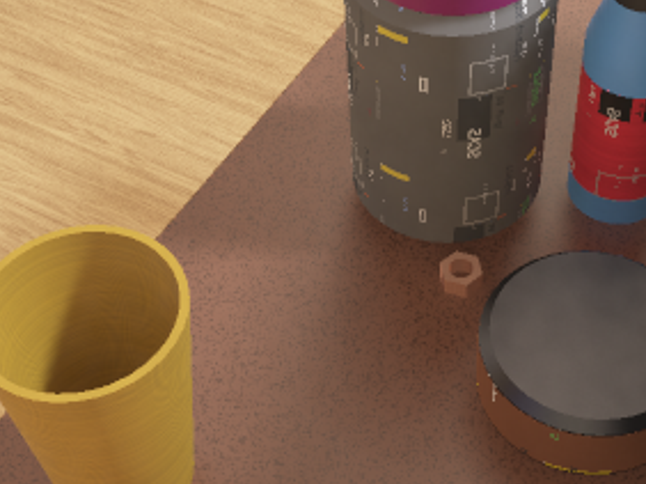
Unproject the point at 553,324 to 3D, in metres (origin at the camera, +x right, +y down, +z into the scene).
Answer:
(0.086, 0.031, 0.505)

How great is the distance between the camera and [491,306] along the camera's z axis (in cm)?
51.3

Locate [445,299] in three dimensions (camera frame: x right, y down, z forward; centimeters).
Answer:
(5.1, 2.4, 55.9)

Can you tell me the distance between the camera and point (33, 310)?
0.471m

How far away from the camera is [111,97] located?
1.663 meters

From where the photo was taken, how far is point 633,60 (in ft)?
1.675

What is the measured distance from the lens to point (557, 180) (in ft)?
1.964

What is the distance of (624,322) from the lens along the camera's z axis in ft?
1.652

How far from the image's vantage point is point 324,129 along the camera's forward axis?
0.626 metres

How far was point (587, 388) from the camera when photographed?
48.6cm

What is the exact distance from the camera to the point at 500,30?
0.484 metres

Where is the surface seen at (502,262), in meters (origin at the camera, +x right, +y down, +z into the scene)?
(0.076, 0.009, 0.570)
